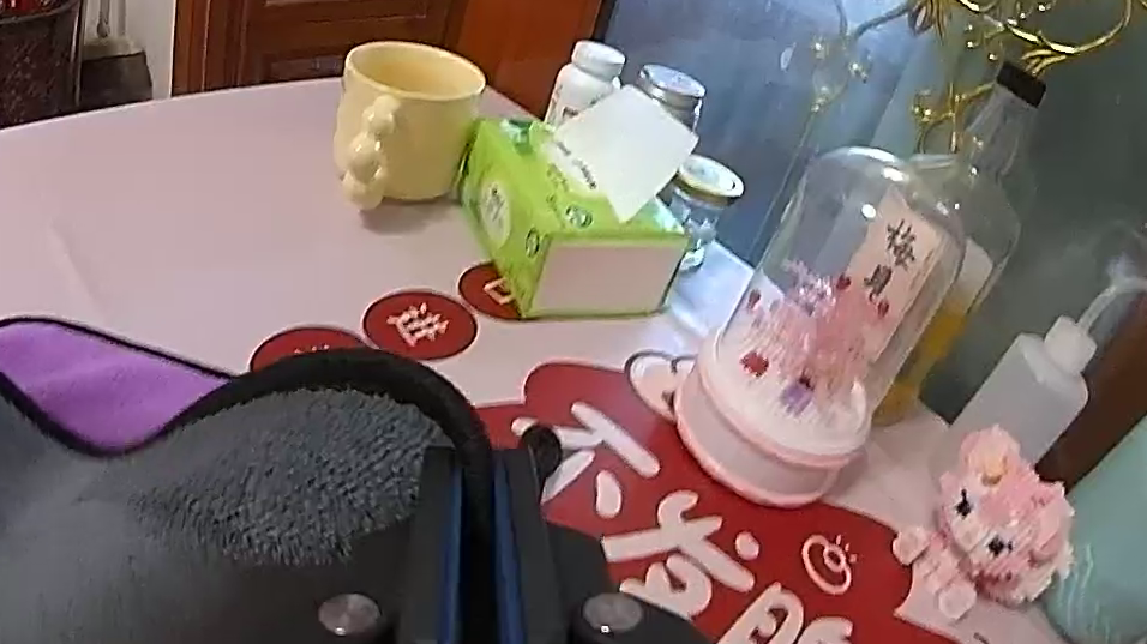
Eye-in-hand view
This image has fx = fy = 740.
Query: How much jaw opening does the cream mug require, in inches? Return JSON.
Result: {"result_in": 3.3}
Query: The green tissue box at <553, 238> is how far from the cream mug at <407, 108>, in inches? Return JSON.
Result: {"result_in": 5.0}
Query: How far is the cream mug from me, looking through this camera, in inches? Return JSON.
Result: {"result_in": 17.3}
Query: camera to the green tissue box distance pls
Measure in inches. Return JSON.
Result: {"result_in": 15.4}
